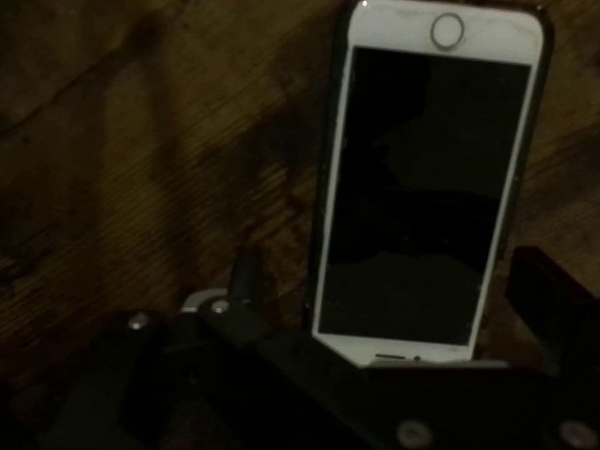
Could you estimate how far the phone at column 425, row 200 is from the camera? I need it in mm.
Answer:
Around 165 mm
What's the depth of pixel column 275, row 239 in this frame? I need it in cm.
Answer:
Around 17.7 cm
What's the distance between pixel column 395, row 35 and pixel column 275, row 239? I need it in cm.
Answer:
Around 8.3 cm
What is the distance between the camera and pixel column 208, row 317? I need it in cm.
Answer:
Around 11.1 cm
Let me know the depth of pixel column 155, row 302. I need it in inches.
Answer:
Around 7.2 in
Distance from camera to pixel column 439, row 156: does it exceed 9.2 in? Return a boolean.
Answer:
False
